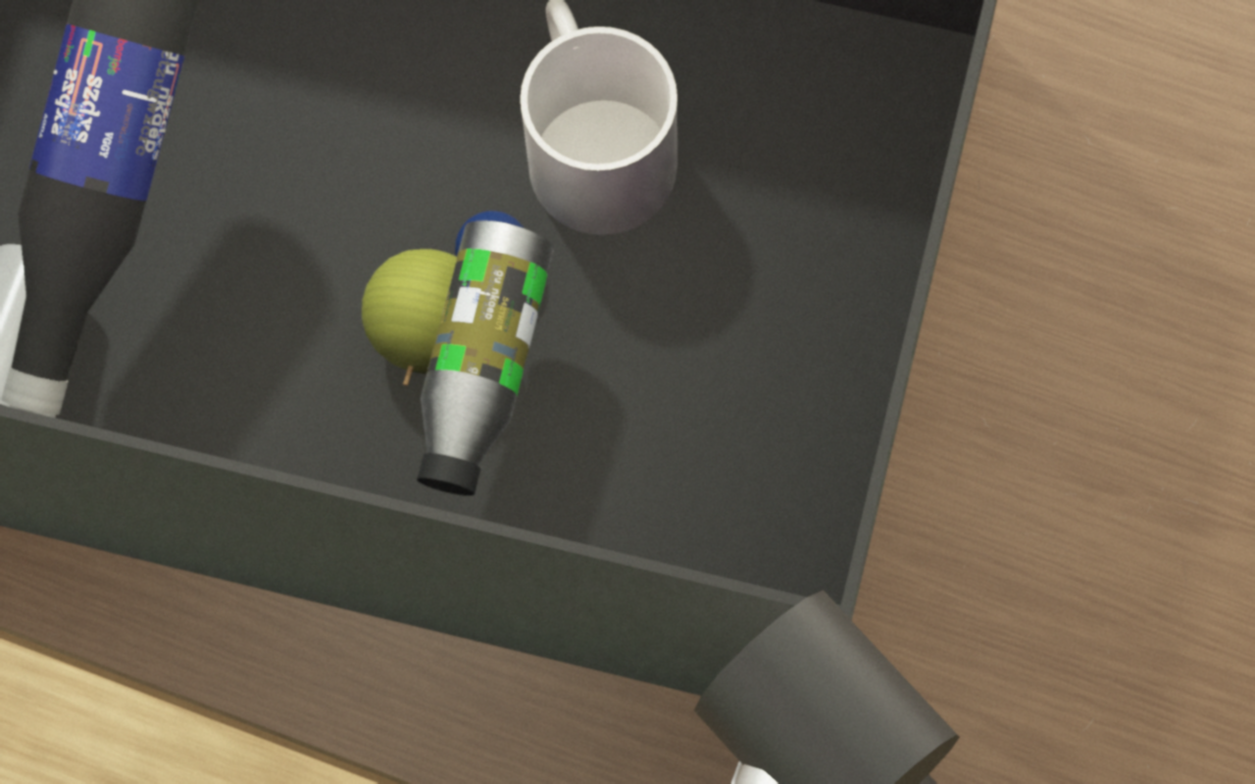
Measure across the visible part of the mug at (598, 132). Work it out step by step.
Real size ≈ 11.4 cm
Endpoints: (598, 27), (598, 233)
Size in pixels = 233 − 27 = 206 px
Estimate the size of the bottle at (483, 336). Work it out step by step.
Real size ≈ 13.8 cm
Endpoints: (443, 491), (513, 226)
Size in pixels = √((513 − 443)² + (491 − 226)²) = 274 px
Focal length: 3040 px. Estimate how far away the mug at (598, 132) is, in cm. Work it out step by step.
Depth = focal length × real size / size in pixels = 3040 × 11.4 / 206 = 168.2 cm
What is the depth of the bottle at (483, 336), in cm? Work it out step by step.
Depth = focal length × real size / size in pixels = 3040 × 13.8 / 274 = 153.1 cm
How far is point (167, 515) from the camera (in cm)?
147.7
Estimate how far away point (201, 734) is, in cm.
249.5
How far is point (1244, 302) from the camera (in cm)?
161.7
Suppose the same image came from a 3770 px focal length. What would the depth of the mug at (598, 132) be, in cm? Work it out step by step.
Depth = focal length × real size / size in pixels = 3770 × 11.4 / 206 = 208.6 cm
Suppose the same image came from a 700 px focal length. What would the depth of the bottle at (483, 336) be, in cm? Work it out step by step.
Depth = focal length × real size / size in pixels = 700 × 13.8 / 274 = 35.3 cm
